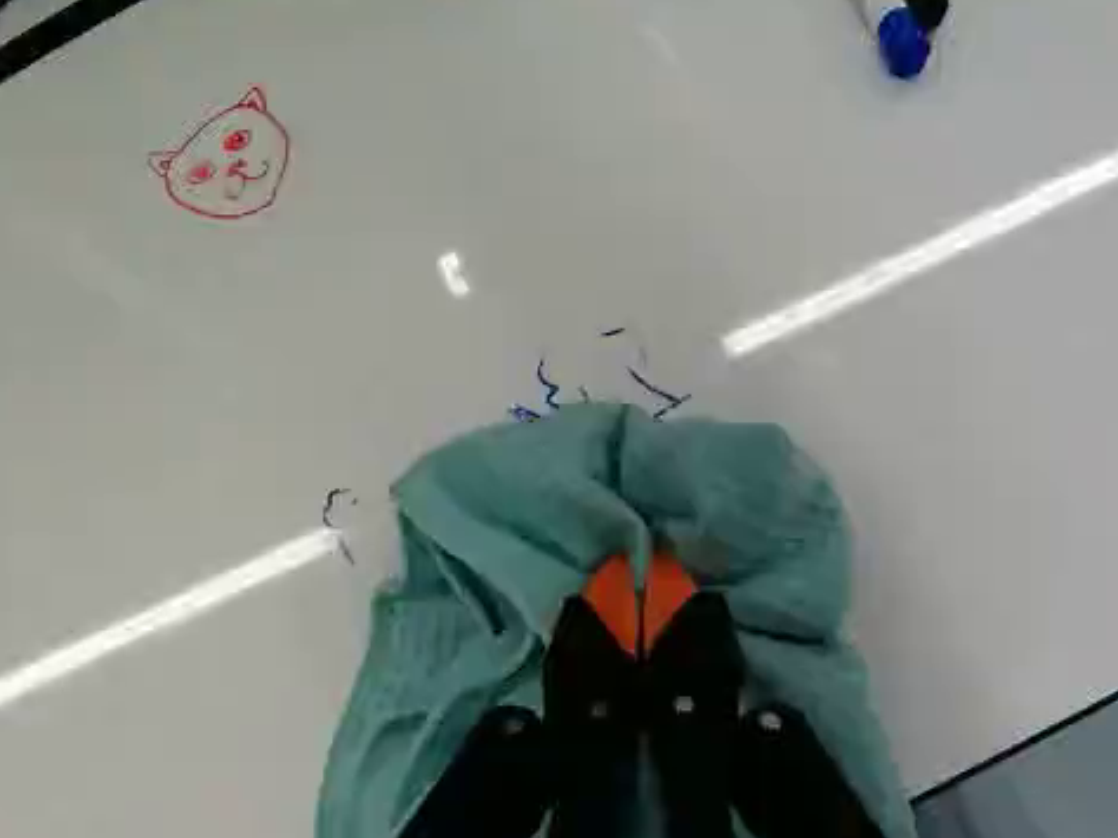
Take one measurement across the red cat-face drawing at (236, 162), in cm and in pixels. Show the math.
Physical size ≈ 7.1 cm
Edge pixels: (176, 202), (285, 131)
Apparent size = sqrt((285 - 176)^2 + (202 - 131)^2) = 130 px
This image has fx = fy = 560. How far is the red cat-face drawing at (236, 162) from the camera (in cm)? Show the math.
Distance = focal length * physical size / apparent size = 560 * 7.1 / 130 = 30.6 cm
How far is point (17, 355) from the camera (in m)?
0.29
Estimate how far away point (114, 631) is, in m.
0.24
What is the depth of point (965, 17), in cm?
27.1
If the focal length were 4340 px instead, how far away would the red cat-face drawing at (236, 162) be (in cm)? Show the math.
Distance = focal length * physical size / apparent size = 4340 * 7.1 / 130 = 237.0 cm
